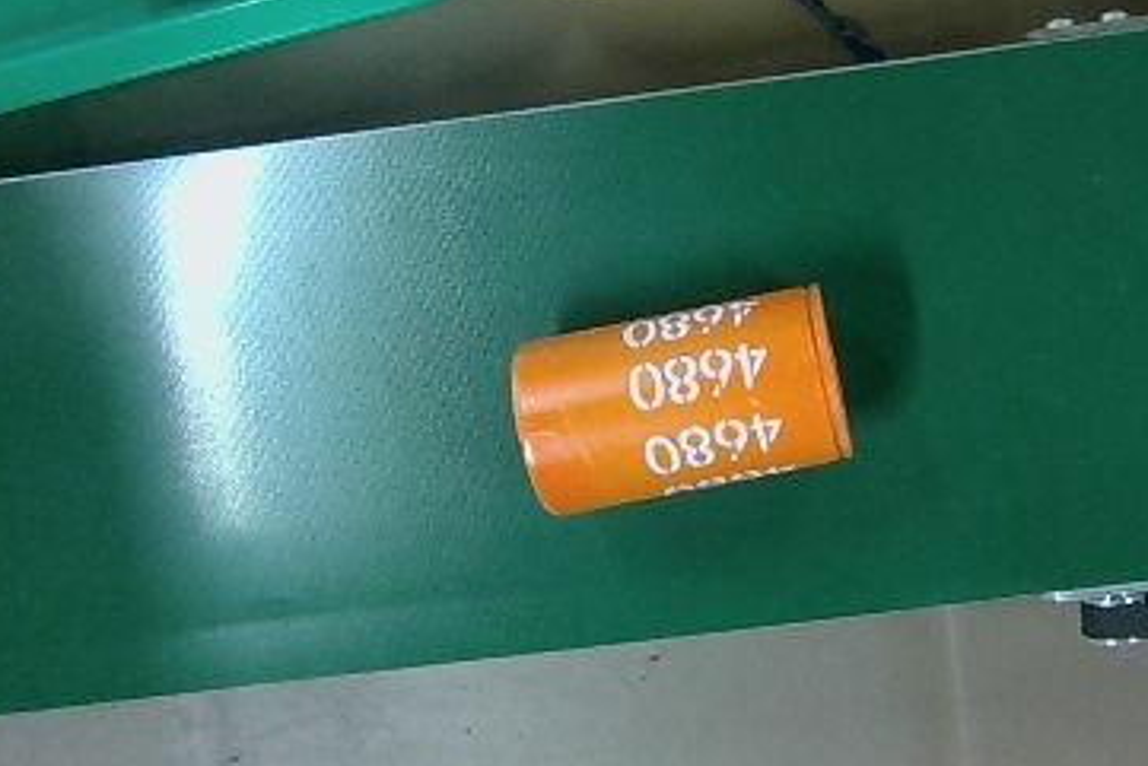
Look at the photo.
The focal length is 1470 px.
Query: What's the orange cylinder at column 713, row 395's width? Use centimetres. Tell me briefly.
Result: Around 4.5 cm, I'd say.
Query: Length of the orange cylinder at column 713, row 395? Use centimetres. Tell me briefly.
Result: 8.1 cm end to end.
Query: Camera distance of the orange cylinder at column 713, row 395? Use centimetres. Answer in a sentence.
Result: The camera is 36.7 cm from the orange cylinder at column 713, row 395.
